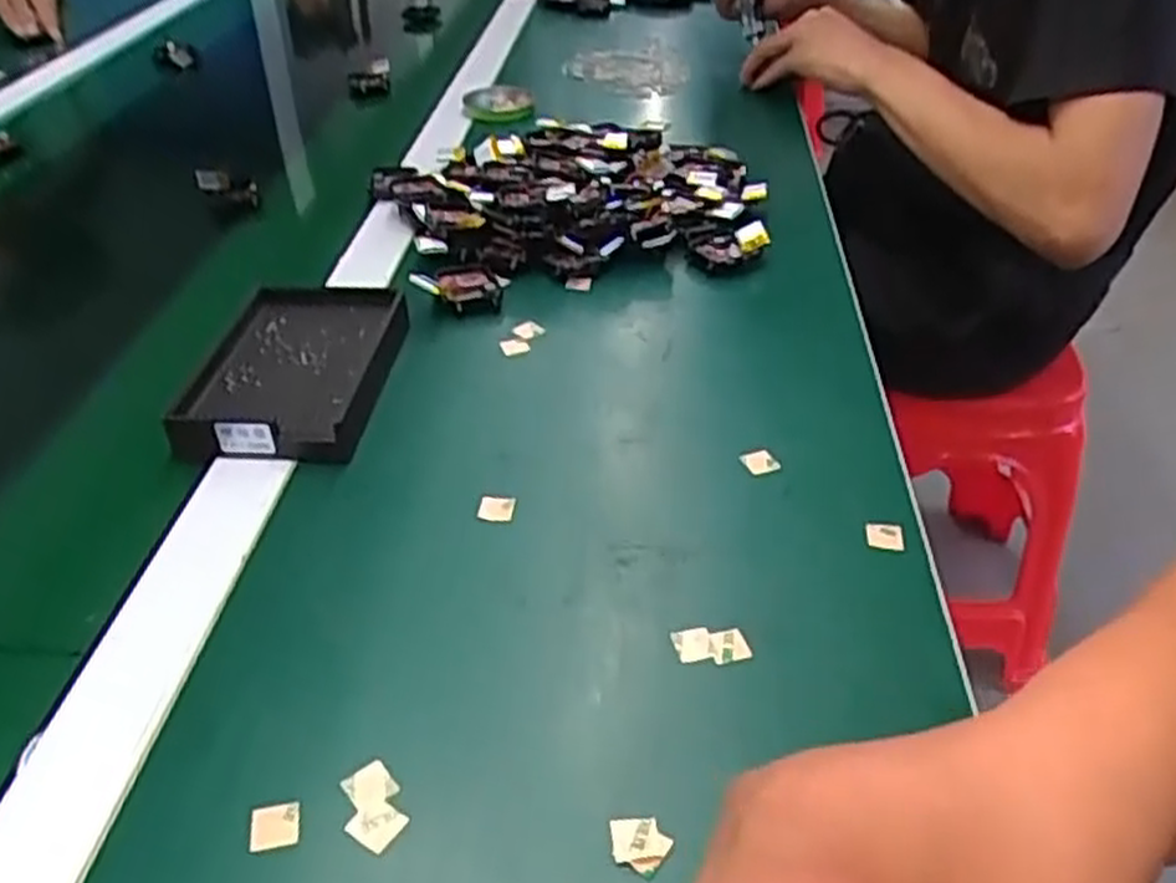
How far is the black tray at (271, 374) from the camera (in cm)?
52.3
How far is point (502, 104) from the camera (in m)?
0.885
